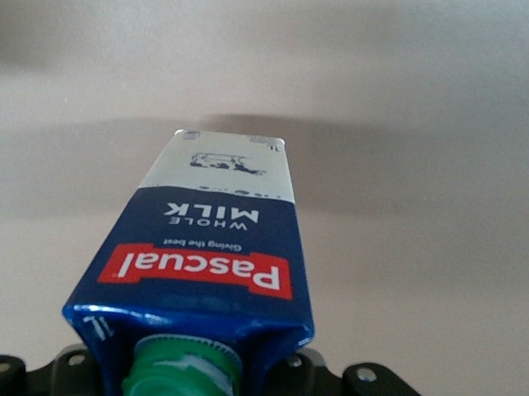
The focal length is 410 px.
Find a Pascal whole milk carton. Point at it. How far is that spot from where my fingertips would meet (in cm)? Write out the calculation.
Where the fingertips would meet: pixel (199, 339), depth ≈ 16.4 cm
Pascal whole milk carton: pixel (187, 304), depth ≈ 11.3 cm
Ahead = object depth − fingertip depth = 11.3 − 16.4 = -5.1 cm
Right of the fingertips ≈ 0.0 cm
Down from the fingertips ≈ -2.9 cm
Distance = √(ahead² + right² + down²) = √((-5.1)² + 0.0² + (-2.9)²) = 5.9 cm
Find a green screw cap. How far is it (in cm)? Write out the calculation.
Position in the image: (181, 387)
Edge pixels: (122, 384), (239, 384)
Size in pixels = 239 − 122 = 117 px
Real size ≈ 3.2 cm
Distance from the camera = focal length × real size / size in pixels = 410 × 3.2 / 117 = 11.2 cm
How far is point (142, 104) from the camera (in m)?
0.347
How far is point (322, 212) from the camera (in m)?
0.377
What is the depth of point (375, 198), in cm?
36.9
